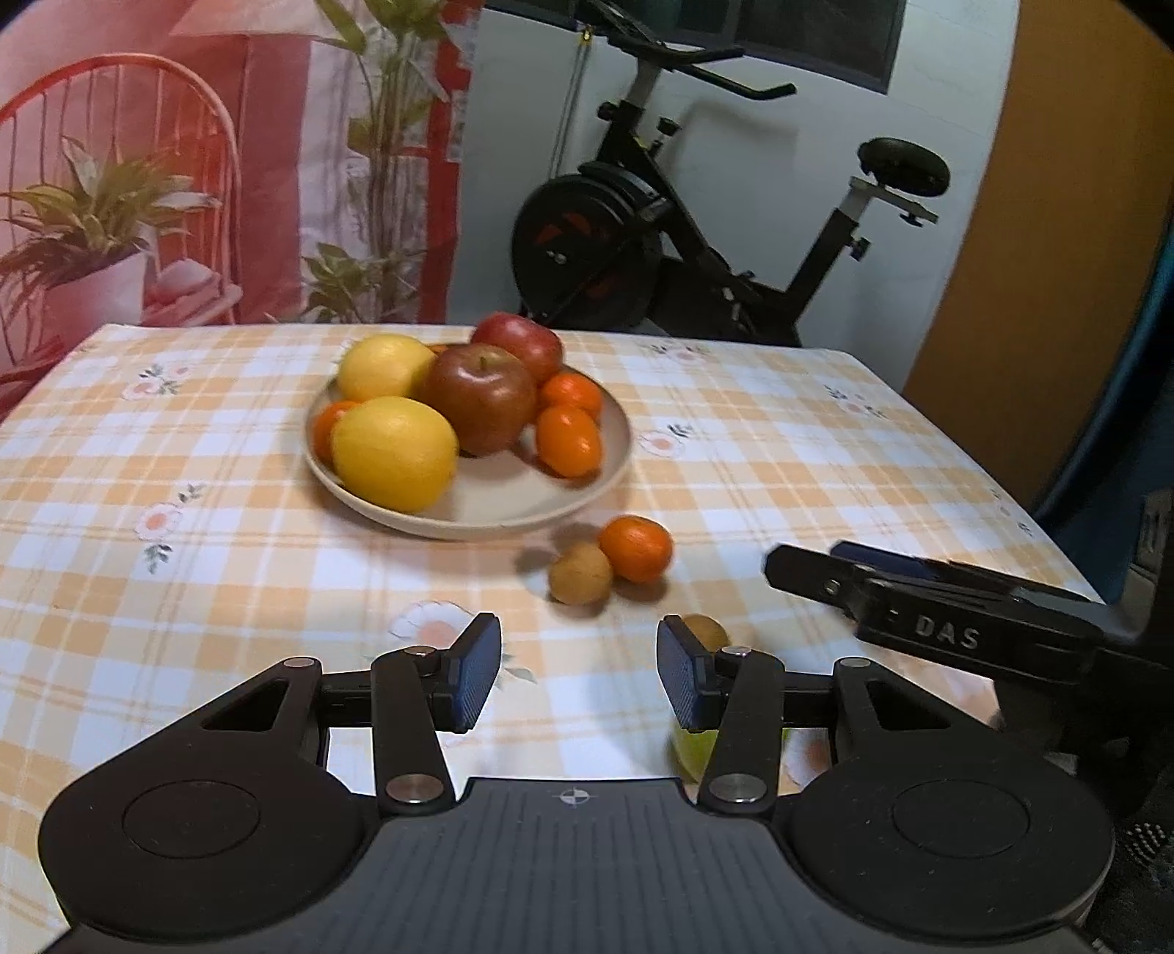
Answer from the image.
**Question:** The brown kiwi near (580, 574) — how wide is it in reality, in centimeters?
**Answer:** About 2.9 cm.

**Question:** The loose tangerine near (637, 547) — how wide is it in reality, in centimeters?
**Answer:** About 3.6 cm.

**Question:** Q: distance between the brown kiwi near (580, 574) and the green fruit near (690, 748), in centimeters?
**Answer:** About 9.1 cm.

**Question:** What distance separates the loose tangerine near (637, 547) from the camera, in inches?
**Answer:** About 9.8 in.

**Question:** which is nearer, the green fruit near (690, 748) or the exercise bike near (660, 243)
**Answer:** The green fruit.

